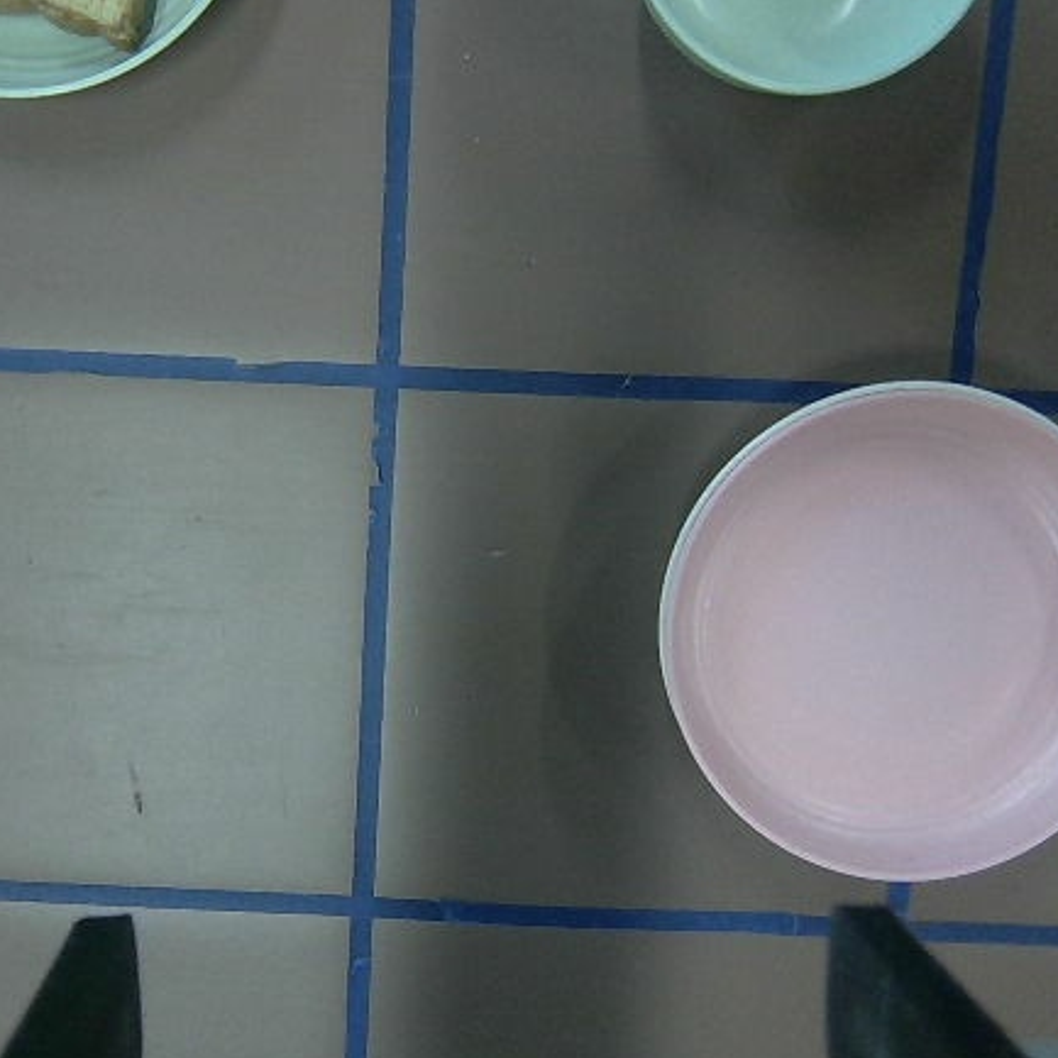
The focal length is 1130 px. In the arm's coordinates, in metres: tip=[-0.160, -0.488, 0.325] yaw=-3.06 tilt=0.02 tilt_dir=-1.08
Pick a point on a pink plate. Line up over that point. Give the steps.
Pink plate: pixel (910, 612)
Where the gripper would land: (427, 585)
Gap right in the picture ≈ 0.206 m
Gap up in the picture ≈ -0.016 m
Picture right, in the arm's axes = (cos(yaw), sin(yaw)) = (cos(-3.06), sin(-3.06)) = (-0.997, -0.082)
Picture up, in the arm's axes = (-sin(yaw), cos(yaw)) = (0.082, -0.997)
Move = gap right * picture right + gap up * picture up = 0.206 * (-0.997, -0.082) + (-0.016) * (0.082, -0.997) = (-0.207, -0.001) m
Goal = tip + move = (-0.160, -0.488) + (-0.207, -0.001) = (-0.367, -0.489) m
Distance to move = sqrt((-0.207)^2 + (-0.001)^2) = 0.207 m
Lined up before the move (within 0.02 m)? 0.207 >= 0.02, so no
